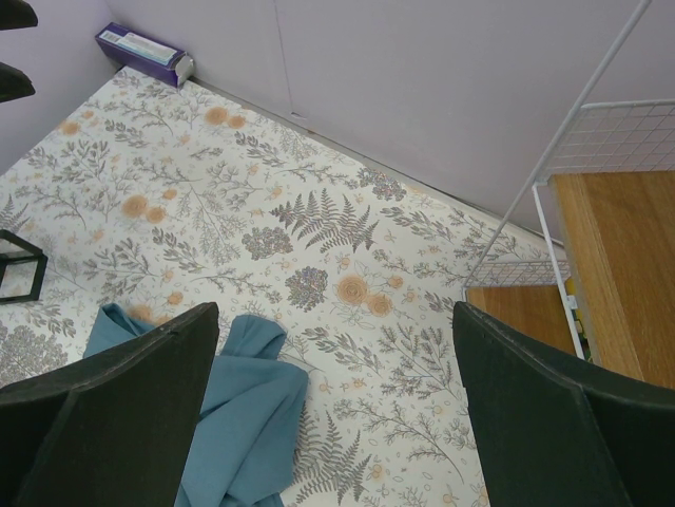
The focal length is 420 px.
Distance from the fingertips to the cloth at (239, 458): 33.7 cm.
